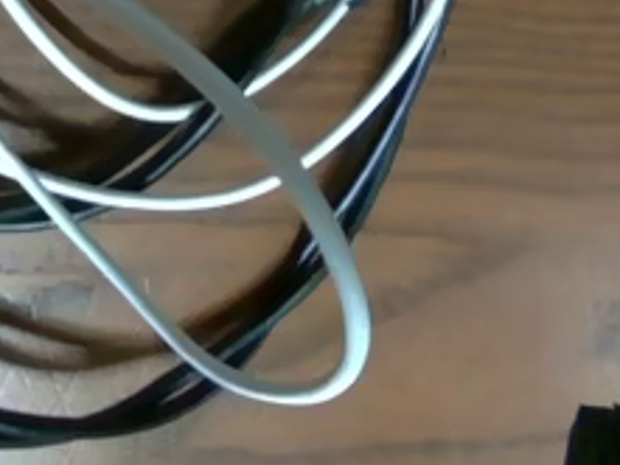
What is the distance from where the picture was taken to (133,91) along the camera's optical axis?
0.181 m

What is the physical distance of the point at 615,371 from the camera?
290 mm

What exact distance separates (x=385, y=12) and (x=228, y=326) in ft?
0.264

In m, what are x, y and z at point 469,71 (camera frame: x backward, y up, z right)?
(-0.218, 0.038, 0.037)

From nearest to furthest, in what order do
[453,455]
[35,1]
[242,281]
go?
[35,1] → [242,281] → [453,455]

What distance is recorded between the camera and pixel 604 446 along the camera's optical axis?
0.354 ft

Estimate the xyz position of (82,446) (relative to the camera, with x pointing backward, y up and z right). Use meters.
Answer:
(-0.213, -0.049, -0.053)

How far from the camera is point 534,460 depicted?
0.290 meters

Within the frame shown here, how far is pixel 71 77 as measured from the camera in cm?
16.5

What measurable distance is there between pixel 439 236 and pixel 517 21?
56 millimetres

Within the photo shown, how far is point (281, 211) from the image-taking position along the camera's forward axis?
21.0cm

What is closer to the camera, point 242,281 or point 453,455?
point 242,281

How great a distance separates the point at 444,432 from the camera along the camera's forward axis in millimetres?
267

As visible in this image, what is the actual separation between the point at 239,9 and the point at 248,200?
43 mm

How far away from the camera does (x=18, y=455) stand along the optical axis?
206mm

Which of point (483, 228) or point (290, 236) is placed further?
point (483, 228)

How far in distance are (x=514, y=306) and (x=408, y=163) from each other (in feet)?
0.199

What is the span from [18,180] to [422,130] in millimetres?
98

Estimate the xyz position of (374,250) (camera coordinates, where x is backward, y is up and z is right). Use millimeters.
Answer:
(-228, -4, 15)

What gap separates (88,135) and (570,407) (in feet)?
0.575

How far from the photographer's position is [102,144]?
0.183 m

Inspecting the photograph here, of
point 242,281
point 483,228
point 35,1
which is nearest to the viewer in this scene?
point 35,1
